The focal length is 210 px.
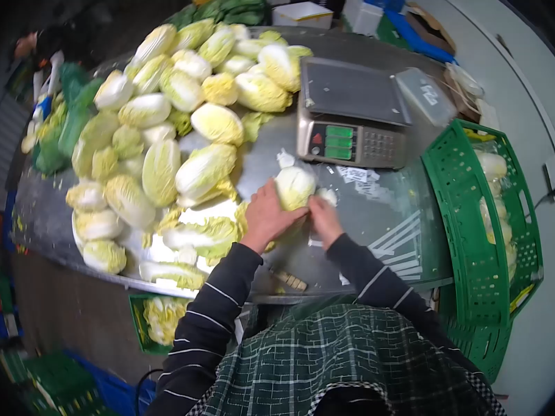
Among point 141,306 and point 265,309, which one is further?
point 141,306

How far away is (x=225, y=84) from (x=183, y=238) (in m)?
0.413

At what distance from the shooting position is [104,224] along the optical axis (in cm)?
46.4

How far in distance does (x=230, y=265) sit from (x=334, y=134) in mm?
422

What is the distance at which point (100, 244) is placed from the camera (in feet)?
1.395

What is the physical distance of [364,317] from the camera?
24.4cm

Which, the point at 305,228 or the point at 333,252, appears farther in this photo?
the point at 305,228

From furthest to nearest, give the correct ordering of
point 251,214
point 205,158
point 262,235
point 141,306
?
point 141,306 → point 205,158 → point 251,214 → point 262,235

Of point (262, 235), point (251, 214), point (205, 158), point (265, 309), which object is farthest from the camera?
point (265, 309)

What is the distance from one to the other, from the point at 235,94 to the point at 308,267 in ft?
1.674

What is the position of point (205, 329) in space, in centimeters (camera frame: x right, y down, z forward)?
(-11.3, 18.7, 27.8)

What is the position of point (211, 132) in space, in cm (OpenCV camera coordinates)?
(-17.3, -19.6, 51.1)

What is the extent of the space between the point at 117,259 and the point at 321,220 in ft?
1.725

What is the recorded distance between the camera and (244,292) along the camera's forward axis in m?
0.348

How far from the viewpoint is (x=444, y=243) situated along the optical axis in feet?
1.735

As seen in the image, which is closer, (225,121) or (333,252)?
(333,252)

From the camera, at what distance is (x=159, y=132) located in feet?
1.714

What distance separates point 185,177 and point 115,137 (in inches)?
10.80

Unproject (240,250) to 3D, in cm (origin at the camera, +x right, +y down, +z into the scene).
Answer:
(-6.4, 7.3, 35.9)

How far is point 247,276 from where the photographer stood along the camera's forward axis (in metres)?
0.348

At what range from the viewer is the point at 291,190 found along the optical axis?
1.518 feet

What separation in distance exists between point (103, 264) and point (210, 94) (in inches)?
21.98

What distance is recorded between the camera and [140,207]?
0.471 meters
